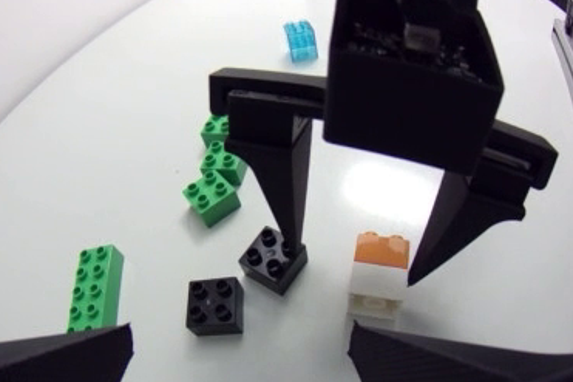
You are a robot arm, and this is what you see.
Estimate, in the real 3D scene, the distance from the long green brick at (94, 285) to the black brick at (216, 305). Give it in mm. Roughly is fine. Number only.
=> 97
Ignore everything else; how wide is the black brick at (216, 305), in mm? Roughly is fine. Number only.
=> 34
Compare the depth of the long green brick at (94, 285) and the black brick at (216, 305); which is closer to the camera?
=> black brick
